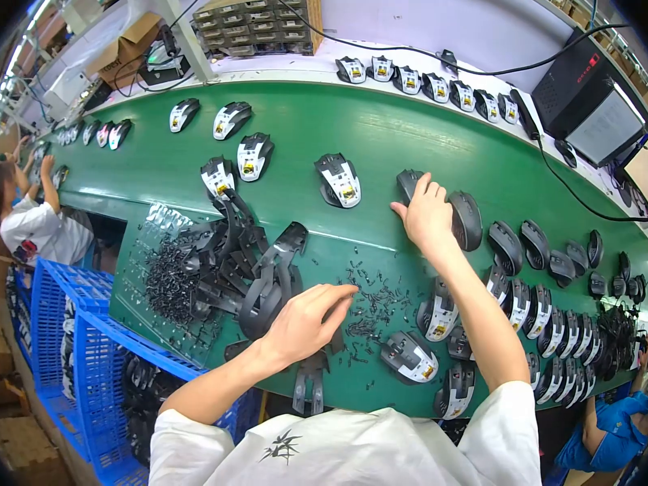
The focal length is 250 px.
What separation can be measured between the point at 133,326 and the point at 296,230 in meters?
0.441

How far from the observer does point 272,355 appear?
0.297 m

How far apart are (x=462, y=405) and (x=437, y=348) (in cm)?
12.9

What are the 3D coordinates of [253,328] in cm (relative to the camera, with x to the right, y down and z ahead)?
(-11.5, 13.7, 37.6)

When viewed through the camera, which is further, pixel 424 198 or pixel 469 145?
pixel 469 145

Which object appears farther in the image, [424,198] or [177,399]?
[424,198]

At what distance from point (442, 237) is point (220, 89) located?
0.668 m

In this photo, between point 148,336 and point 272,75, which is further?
point 272,75

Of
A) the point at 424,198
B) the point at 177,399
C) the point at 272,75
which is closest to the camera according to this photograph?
the point at 177,399

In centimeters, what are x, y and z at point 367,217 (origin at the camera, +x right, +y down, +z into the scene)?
(8.0, -4.8, 45.6)

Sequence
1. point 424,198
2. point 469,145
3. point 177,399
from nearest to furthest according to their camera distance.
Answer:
1. point 177,399
2. point 424,198
3. point 469,145

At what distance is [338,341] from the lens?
0.394 meters

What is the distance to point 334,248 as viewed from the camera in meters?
0.437

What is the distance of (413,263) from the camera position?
0.428 meters

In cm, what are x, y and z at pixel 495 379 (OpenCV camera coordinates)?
(23.7, 18.5, 24.2)

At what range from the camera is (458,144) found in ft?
1.594

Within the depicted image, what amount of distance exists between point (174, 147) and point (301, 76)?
383 mm

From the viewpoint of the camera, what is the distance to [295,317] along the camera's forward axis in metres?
0.294

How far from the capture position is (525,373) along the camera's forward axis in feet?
0.732

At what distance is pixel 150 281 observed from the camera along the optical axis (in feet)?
1.381

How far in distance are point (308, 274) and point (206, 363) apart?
262mm

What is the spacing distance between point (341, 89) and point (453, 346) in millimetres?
610

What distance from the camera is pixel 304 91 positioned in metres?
0.527
